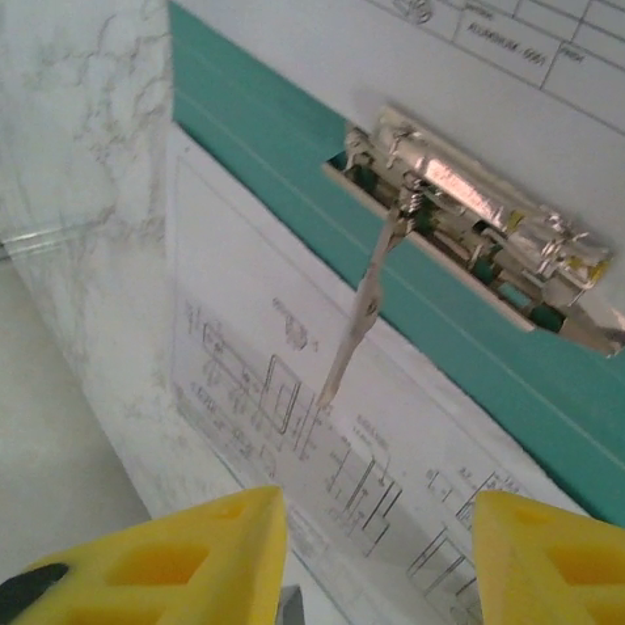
- Poking the metal clip located at [515, 250] so it moves toward the image's vertical centre line: right or left side?
= right
- Suppose the robot wants the metal clip located at [515, 250] to leave its view as fast as possible. Should it rotate the camera left or right?
= left
